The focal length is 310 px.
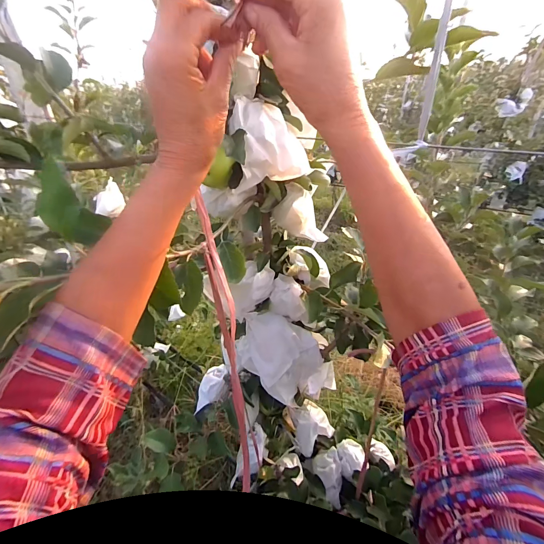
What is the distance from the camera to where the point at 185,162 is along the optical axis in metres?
0.255

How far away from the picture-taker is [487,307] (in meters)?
0.810

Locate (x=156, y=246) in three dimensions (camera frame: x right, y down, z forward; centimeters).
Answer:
(-9.7, -2.1, 26.2)

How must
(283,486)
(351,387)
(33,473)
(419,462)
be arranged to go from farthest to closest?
1. (351,387)
2. (283,486)
3. (419,462)
4. (33,473)

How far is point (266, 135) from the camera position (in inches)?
17.59

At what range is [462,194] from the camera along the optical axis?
81.3cm

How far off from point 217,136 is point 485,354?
0.899ft

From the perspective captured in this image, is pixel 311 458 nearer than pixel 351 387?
Yes

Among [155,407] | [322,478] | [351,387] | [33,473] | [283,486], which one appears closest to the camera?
[33,473]

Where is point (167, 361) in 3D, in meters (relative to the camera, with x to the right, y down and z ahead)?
(-0.398, 0.341, 1.193)

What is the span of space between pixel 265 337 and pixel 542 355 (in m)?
0.524

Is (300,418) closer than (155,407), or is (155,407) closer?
(300,418)

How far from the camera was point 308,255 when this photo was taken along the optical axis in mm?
555

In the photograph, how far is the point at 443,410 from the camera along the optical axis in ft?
0.782

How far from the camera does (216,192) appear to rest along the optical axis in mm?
513

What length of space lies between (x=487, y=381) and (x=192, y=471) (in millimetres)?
702

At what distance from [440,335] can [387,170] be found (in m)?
0.134

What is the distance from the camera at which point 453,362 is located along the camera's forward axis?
0.788 ft

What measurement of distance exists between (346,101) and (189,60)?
116 millimetres

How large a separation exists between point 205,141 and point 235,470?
73.4cm

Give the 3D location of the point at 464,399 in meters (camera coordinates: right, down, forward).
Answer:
(0.144, 0.095, 0.233)

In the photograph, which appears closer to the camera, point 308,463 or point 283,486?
point 283,486

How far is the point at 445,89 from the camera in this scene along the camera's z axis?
2.537 ft
